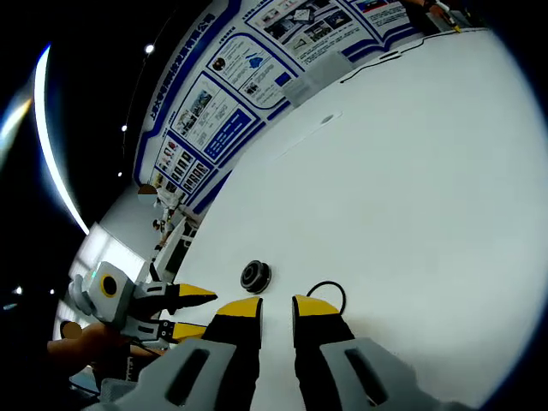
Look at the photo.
The photo places the spot at (397,332) at a depth of three inches.
From the lens, the spot at (237,229) is about sixteen inches away.
The scene depth at the spot at (286,72) is sixty-two inches.
The spot at (387,104) sits ten inches from the camera.
